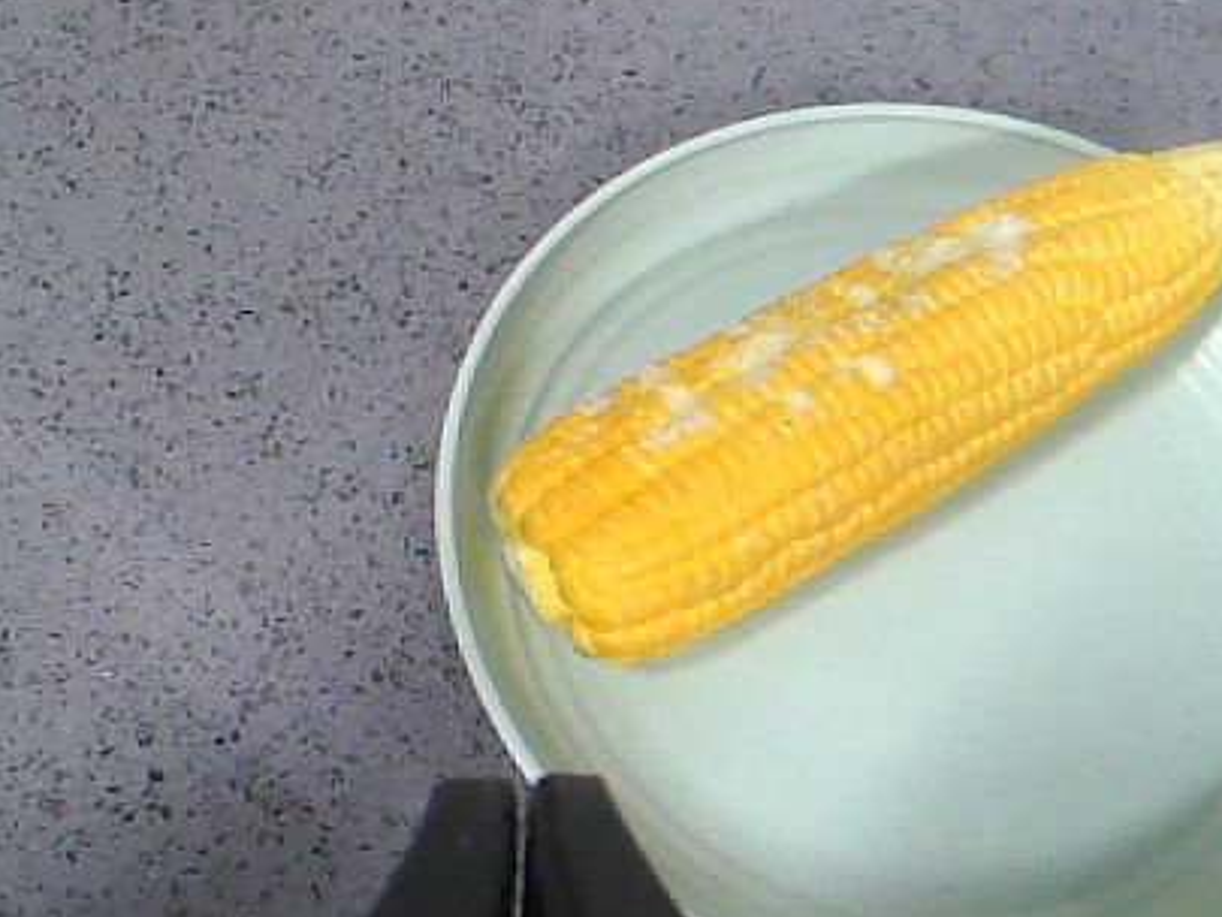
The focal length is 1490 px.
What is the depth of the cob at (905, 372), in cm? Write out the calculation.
Physical size ≈ 4.6 cm
Opposite edges: (846, 267), (967, 480)
Apparent size = √((967 − 846)² + (480 − 267)²) = 245 px
Distance from the camera = focal length × physical size ÷ apparent size = 1490 × 4.6 ÷ 245 = 28.0 cm
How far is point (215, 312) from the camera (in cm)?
32.6
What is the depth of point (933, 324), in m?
0.276
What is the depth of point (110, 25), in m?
0.362
